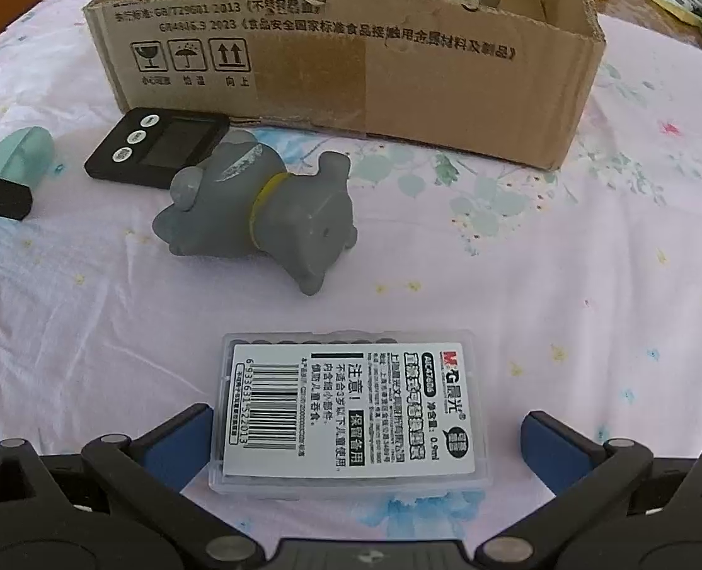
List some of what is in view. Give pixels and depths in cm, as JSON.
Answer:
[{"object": "timer", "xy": [155, 149], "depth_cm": 21.6}, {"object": "white barcode label", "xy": [351, 413], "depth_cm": 14.2}, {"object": "cardboard box", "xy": [355, 60], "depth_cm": 18.7}, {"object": "toy animal", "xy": [259, 205], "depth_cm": 16.0}]

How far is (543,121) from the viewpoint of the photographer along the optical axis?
0.607 feet

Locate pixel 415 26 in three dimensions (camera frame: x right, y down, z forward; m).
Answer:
(0.025, -0.104, 0.166)

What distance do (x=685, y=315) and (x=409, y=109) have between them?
6.15 inches

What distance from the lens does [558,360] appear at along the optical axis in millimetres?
160

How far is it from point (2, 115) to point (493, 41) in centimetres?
33.1

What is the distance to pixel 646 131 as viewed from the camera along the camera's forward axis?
241 millimetres

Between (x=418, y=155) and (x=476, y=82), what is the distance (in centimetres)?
4.8

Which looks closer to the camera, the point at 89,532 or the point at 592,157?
the point at 89,532

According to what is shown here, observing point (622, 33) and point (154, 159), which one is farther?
point (622, 33)

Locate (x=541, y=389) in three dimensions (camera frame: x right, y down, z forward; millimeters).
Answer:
(67, 37, 153)

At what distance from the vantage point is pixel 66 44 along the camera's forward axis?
31.4 centimetres

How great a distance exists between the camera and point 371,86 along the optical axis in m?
0.196

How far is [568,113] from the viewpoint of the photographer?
0.178 m

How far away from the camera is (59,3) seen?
388 mm

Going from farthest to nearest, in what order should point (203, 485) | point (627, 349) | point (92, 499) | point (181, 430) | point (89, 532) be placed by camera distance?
point (627, 349), point (203, 485), point (181, 430), point (92, 499), point (89, 532)

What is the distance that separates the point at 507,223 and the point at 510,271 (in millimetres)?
26

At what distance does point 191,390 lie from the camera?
0.155m
